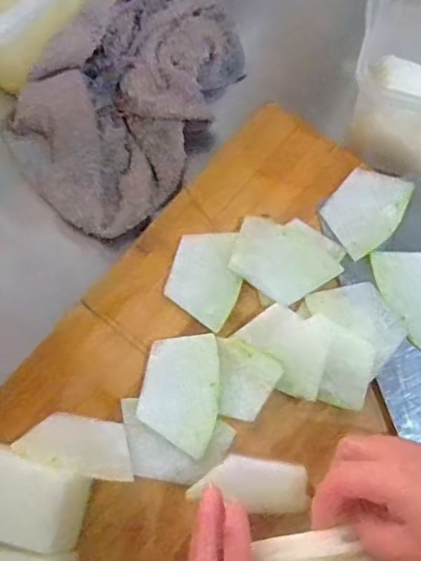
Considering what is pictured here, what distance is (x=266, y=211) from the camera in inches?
17.02

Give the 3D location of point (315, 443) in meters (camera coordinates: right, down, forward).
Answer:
(0.072, 0.111, 0.386)

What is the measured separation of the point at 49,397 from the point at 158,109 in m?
0.23

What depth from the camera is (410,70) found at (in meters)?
0.43

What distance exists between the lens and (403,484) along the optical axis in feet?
0.97

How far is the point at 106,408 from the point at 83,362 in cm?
3.7

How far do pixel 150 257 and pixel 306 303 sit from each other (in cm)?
11.8

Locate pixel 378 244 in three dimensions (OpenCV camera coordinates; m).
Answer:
(0.121, -0.026, 0.413)

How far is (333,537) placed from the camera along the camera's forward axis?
0.32 m

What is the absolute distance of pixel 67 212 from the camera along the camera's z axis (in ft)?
1.48

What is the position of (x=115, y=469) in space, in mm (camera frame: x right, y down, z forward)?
(-58, 116, 348)

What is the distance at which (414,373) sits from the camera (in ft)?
1.27

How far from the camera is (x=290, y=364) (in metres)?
0.39

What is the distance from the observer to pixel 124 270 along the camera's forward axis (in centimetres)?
42.4

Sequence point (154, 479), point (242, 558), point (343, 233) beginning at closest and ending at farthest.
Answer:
point (242, 558) < point (154, 479) < point (343, 233)

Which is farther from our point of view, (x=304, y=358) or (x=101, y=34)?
(x=101, y=34)

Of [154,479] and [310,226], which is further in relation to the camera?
[310,226]

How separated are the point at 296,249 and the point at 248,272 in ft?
0.13

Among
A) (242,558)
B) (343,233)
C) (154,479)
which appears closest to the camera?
(242,558)

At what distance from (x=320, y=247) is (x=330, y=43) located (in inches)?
8.78

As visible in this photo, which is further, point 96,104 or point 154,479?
point 96,104

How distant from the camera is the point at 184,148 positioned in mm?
464

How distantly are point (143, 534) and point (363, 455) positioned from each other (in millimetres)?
154
